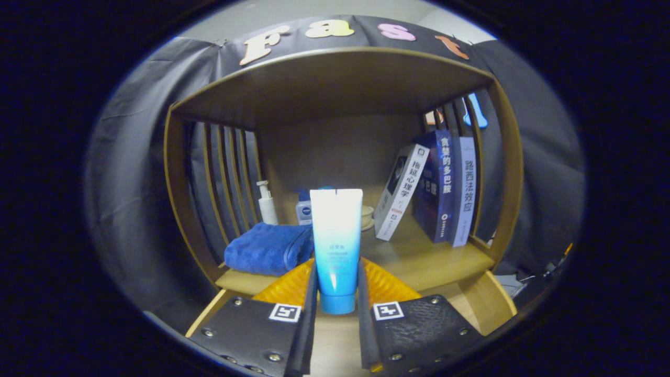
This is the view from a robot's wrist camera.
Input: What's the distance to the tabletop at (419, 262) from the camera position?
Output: The estimated depth of the tabletop at (419, 262) from the camera is 27.0 centimetres.
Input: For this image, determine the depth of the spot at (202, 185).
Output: The spot at (202, 185) sits 51.7 centimetres from the camera.
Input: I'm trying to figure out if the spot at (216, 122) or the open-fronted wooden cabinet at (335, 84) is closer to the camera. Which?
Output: Between the spot at (216, 122) and the open-fronted wooden cabinet at (335, 84), the lens is nearest to the open-fronted wooden cabinet at (335, 84).
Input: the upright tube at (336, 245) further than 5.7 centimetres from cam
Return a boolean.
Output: true
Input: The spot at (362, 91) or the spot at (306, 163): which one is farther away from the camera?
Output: Of the spot at (362, 91) and the spot at (306, 163), the camera is farther from the spot at (306, 163).
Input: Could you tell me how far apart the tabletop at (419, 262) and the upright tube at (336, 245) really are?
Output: The Euclidean distance from the tabletop at (419, 262) to the upright tube at (336, 245) measures 23.8 centimetres.
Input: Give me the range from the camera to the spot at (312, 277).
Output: From where the picture was taken, the spot at (312, 277) is about 10.7 centimetres away.
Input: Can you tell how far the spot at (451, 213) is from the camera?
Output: The camera sees the spot at (451, 213) at a depth of 29.0 centimetres.
